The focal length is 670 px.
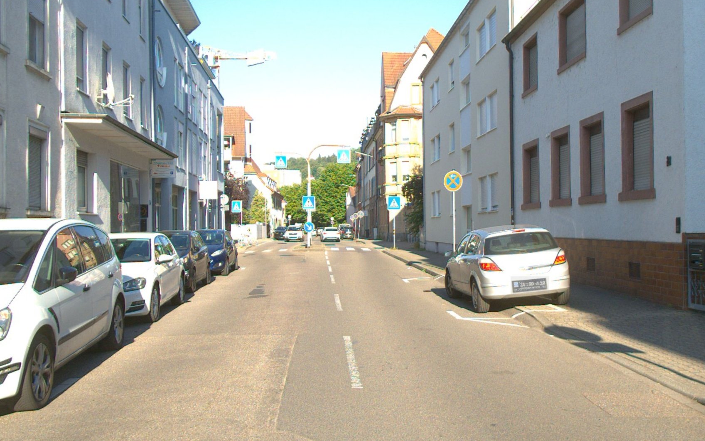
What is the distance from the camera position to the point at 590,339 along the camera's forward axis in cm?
916

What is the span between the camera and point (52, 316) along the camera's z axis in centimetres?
616

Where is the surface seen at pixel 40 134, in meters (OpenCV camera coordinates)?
(-7.38, -1.93, 16.11)

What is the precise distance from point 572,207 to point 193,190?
1009 inches

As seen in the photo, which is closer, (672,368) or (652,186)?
(672,368)

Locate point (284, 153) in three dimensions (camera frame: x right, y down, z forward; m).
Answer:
(-4.77, -4.50, 47.52)

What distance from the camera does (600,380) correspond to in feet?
22.2

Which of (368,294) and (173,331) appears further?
(368,294)

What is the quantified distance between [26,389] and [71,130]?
1369 cm

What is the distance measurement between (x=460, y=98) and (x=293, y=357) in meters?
22.8

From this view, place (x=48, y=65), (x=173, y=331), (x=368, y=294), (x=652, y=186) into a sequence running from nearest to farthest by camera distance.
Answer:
1. (x=173, y=331)
2. (x=652, y=186)
3. (x=368, y=294)
4. (x=48, y=65)

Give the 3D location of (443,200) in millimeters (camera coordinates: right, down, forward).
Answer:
(4561, -919, 33267)

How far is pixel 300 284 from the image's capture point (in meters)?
17.9

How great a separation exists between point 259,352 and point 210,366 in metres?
0.98

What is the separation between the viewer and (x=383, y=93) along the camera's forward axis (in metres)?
65.5

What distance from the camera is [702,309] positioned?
35.1 ft

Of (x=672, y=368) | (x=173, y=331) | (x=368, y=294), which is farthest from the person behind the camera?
(x=368, y=294)

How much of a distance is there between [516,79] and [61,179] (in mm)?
13265

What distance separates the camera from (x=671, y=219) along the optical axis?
1143 centimetres

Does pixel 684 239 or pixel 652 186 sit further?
pixel 652 186

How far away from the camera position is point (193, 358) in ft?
26.4

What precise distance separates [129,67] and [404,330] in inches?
698

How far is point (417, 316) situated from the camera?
38.1 feet
